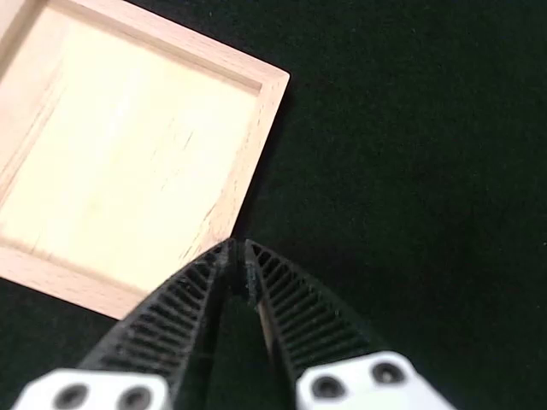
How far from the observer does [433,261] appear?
6.94 inches

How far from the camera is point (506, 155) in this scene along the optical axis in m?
0.194

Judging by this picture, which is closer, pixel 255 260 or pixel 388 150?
pixel 255 260

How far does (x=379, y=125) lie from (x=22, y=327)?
16.9cm

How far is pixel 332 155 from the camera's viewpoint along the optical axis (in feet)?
0.579

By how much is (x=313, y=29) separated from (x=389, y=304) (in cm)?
13.2

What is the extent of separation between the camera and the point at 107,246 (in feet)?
0.500

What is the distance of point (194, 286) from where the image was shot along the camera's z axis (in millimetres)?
109

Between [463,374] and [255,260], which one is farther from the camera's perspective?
[463,374]

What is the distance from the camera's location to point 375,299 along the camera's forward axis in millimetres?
168

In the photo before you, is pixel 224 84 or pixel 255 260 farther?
pixel 224 84

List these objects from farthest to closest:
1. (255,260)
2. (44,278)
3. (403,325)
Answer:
(403,325) > (44,278) > (255,260)

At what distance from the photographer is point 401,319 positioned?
0.169 meters

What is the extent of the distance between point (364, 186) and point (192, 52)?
0.316 feet

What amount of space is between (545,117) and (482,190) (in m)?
0.059

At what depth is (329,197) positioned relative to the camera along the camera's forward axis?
0.173 m

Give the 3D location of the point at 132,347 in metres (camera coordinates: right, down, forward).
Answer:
(-0.030, 0.033, 0.086)

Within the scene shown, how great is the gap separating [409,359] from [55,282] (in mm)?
146

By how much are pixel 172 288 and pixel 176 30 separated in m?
0.117

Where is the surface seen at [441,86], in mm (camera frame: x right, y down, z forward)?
(86, -56, 194)

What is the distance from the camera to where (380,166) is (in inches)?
7.08

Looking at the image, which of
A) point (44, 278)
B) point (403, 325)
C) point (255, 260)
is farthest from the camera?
point (403, 325)

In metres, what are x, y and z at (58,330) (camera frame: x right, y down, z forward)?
(-0.078, 0.049, 0.144)
